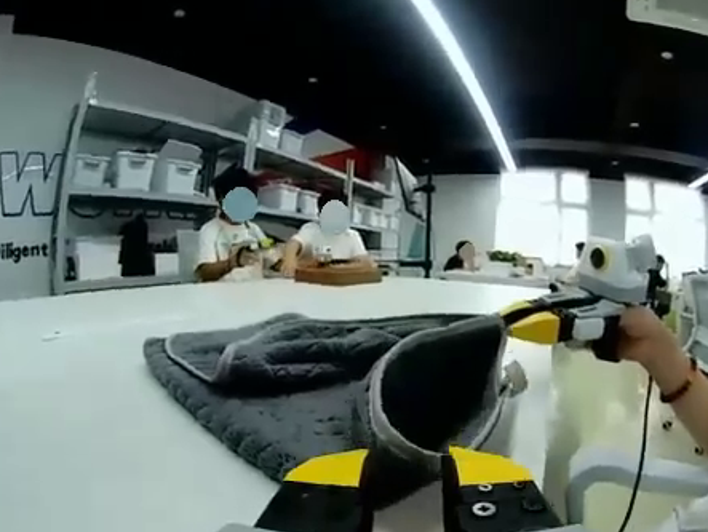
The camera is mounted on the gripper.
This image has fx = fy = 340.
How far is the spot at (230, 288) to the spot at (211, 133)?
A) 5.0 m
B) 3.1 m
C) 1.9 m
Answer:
C) 1.9 m
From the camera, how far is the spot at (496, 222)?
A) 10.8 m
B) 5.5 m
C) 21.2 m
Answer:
B) 5.5 m
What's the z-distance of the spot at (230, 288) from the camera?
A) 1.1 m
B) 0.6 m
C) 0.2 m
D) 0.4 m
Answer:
A) 1.1 m
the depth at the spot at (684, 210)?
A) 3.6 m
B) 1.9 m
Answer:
A) 3.6 m
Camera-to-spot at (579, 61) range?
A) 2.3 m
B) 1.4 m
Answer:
A) 2.3 m
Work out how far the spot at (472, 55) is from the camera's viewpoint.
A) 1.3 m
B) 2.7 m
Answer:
B) 2.7 m
